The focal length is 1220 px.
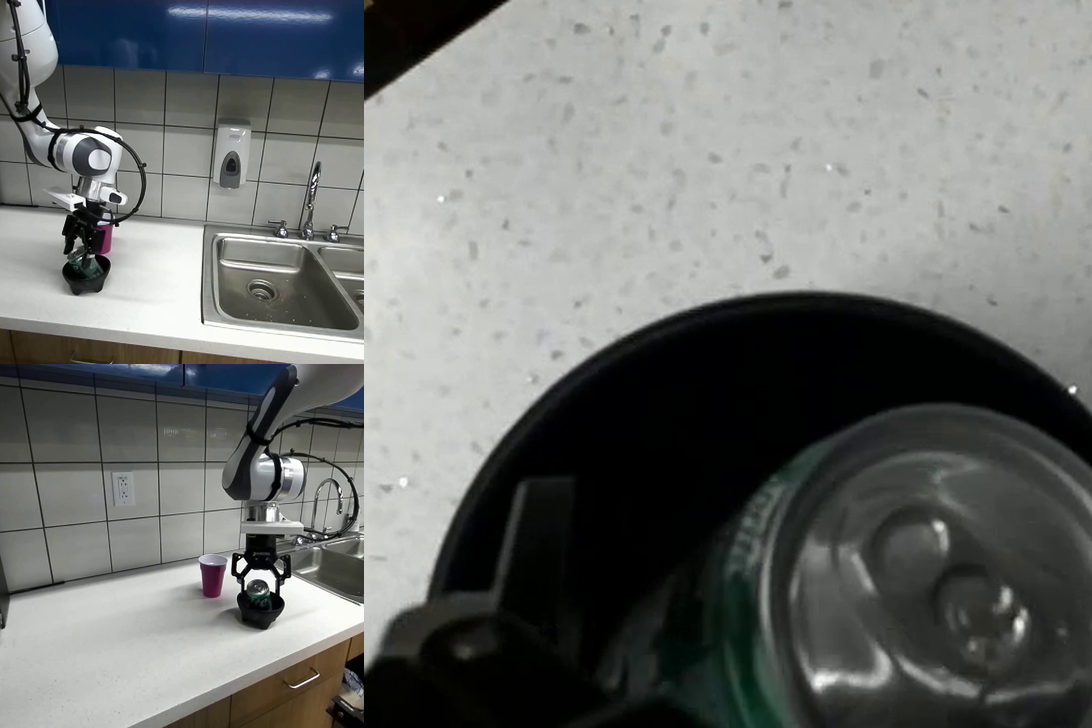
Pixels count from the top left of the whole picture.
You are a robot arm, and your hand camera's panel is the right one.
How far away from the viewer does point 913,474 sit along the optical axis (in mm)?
165

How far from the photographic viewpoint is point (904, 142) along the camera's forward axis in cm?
26.2

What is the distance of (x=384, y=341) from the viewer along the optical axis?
0.252 m

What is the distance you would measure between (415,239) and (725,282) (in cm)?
6.6

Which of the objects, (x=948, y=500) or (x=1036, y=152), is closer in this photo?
(x=948, y=500)

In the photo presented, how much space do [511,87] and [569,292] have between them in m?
0.045

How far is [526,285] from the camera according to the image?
255 millimetres

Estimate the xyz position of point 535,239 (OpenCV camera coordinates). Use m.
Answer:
(-0.041, -0.026, 0.256)

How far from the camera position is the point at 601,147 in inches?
10.15

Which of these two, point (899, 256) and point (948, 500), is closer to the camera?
point (948, 500)

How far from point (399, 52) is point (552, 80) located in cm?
85.6

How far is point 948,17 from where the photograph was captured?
26.4cm

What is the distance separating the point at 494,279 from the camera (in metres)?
0.255

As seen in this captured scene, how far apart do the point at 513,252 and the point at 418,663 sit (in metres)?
0.152

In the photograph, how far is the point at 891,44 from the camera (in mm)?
263

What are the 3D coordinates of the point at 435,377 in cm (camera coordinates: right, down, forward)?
(-6.2, 0.3, 25.3)

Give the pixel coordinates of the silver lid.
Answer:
(974, 591)

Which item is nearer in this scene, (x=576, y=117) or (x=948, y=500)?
(x=948, y=500)
